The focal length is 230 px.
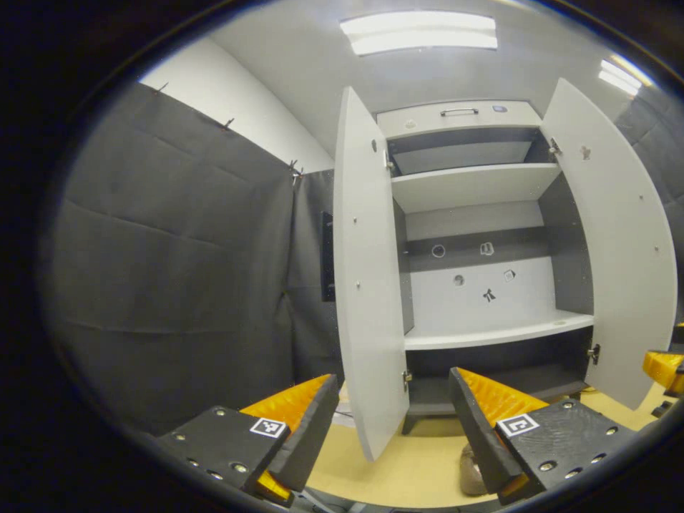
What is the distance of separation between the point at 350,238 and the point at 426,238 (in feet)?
1.63

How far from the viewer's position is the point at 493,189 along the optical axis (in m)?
0.56

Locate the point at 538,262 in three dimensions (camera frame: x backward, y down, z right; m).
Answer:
(-0.536, 0.021, 0.622)

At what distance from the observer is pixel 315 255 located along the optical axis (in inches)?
44.96

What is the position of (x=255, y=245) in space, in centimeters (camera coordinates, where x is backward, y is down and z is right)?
(-115.0, -6.4, -45.8)

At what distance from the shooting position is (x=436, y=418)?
15.28 inches

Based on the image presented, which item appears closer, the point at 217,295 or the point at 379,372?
the point at 379,372

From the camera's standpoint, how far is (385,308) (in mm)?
415

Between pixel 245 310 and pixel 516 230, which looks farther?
pixel 245 310

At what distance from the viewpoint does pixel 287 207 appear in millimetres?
1284

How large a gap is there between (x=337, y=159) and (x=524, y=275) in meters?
0.67

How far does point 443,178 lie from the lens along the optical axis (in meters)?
0.54

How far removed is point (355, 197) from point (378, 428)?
1.497 ft

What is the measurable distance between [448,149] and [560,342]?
2.682 feet

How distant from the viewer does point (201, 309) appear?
0.80 metres

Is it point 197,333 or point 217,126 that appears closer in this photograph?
point 197,333

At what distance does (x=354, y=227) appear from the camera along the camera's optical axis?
34.9cm
